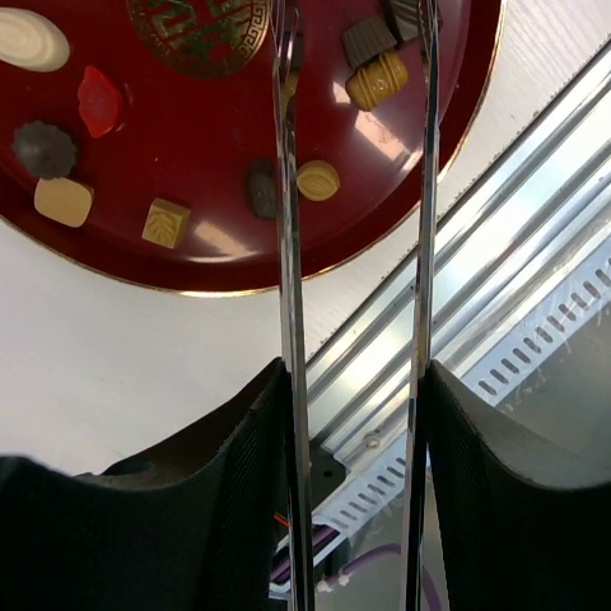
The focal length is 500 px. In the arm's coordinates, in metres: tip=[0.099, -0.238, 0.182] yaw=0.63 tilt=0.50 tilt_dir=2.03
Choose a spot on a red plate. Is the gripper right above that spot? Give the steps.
Red plate: at (189, 140)
Going straight down, the gripper lands at: (332, 235)
Error right in the picture ≈ -0.078 m
Error up in the picture ≈ 0.054 m
Picture right, in the arm's axes = (cos(yaw), sin(yaw)) = (cos(0.63), sin(0.63)) = (0.808, 0.589)
Picture up, in the arm's axes = (-sin(yaw), cos(yaw)) = (-0.589, 0.808)
Move = error right × picture right + error up × picture up = -0.078 × (0.808, 0.589) + 0.054 × (-0.589, 0.808) = (-0.095, -0.002) m
Goal = tip + move = (0.099, -0.238) + (-0.095, -0.002) = (0.004, -0.240) m
Distance to move = √((-0.095)² + (-0.002)²) = 0.095 m
Lined up (within 0.02 m)? 0.095 ≥ 0.02, so no
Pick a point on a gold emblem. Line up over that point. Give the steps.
Gold emblem: at (205, 38)
Going straight down, the gripper lands at: (332, 235)
Error right in the picture ≈ -0.064 m
Error up in the picture ≈ 0.105 m
Picture right, in the arm's axes = (cos(yaw), sin(yaw)) = (cos(0.63), sin(0.63)) = (0.808, 0.589)
Picture up, in the arm's axes = (-sin(yaw), cos(yaw)) = (-0.589, 0.808)
Move = error right × picture right + error up × picture up = -0.064 × (0.808, 0.589) + 0.105 × (-0.589, 0.808) = (-0.114, 0.047) m
Goal = tip + move = (0.099, -0.238) + (-0.114, 0.047) = (-0.015, -0.191) m
Distance to move = √((-0.114)² + 0.047²) = 0.123 m
Lined up before moving (within 0.02 m)? 0.123 ≥ 0.02, so no
